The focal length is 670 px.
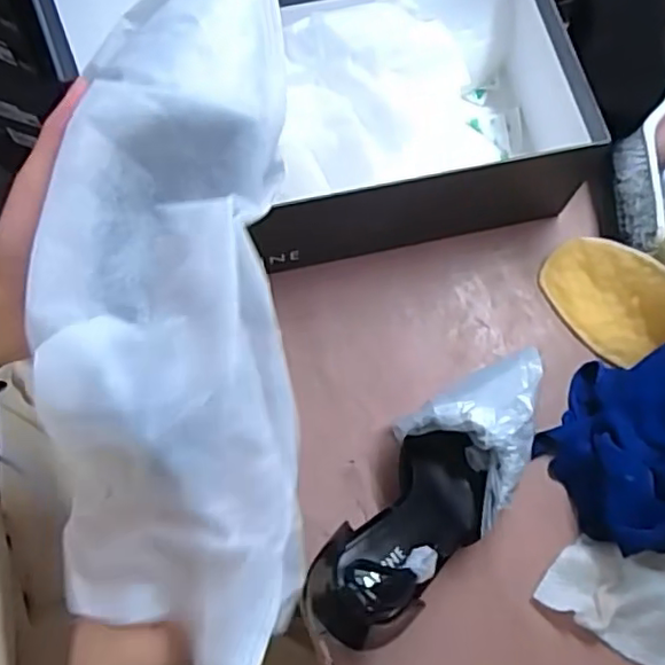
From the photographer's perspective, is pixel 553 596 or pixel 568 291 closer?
pixel 553 596

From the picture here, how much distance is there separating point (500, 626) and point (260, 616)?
253mm

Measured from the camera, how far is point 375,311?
0.51 m

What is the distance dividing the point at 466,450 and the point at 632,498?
0.337 ft

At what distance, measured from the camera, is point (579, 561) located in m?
0.45

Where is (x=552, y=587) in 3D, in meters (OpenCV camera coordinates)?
(0.142, 0.167, 0.441)

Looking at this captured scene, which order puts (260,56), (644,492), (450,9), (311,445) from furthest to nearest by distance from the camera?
1. (450,9)
2. (311,445)
3. (644,492)
4. (260,56)

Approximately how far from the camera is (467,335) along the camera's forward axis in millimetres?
507

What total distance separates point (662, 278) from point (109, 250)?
37.8cm

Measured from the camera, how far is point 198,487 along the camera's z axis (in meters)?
0.24

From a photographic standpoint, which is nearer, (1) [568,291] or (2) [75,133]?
(2) [75,133]

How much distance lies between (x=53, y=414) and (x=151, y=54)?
0.16 meters

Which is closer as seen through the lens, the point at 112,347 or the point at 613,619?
the point at 112,347

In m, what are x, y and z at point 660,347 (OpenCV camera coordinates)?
(0.224, 0.012, 0.478)

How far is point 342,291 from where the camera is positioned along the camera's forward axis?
51.2 cm

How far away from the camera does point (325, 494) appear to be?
1.516 ft

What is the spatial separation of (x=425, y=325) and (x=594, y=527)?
180 millimetres

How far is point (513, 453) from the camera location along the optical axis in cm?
42.4

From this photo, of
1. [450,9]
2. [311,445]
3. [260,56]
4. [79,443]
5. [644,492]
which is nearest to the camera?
[79,443]

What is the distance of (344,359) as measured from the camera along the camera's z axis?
0.49 meters

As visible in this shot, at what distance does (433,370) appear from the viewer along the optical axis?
1.629 ft

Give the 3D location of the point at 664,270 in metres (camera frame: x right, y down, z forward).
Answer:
(0.228, -0.042, 0.484)

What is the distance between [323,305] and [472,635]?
0.25 m
